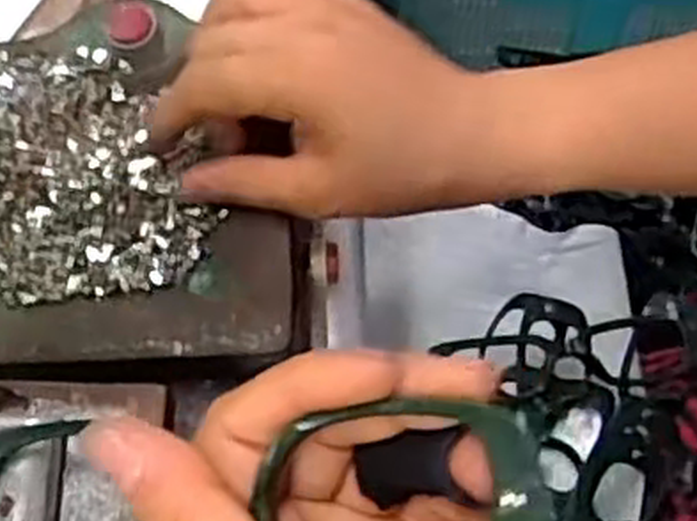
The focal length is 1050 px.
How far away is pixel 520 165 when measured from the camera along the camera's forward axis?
421mm

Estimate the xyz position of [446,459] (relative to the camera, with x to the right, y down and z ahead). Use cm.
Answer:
(2.2, 4.6, 24.1)

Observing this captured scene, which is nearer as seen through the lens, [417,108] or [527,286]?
[417,108]

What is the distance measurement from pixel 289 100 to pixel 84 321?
126 millimetres

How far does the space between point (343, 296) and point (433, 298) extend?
0.226 metres

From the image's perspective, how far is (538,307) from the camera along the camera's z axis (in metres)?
0.628

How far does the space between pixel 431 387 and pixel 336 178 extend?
18.3 cm

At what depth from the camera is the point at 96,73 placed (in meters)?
0.471

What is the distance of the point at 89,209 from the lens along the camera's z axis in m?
0.447

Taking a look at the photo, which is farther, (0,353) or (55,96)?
(55,96)

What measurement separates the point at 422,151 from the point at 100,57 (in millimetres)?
165

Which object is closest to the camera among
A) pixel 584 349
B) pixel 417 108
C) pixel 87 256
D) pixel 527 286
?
pixel 417 108

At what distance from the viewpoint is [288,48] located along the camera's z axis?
0.401 m

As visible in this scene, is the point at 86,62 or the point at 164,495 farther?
the point at 86,62

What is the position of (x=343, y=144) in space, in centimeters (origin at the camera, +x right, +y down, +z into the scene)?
(-0.2, -4.4, 39.8)

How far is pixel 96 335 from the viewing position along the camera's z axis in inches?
16.60

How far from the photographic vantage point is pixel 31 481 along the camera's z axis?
26.7 cm

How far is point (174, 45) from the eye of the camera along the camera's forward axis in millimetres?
473

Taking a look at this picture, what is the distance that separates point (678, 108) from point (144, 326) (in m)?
0.230

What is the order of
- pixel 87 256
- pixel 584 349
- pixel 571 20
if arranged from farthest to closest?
pixel 571 20 > pixel 584 349 > pixel 87 256

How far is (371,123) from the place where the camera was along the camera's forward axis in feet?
1.291

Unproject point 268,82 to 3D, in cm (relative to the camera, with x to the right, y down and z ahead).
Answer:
(-3.0, -6.7, 39.4)

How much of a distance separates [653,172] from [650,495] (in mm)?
206
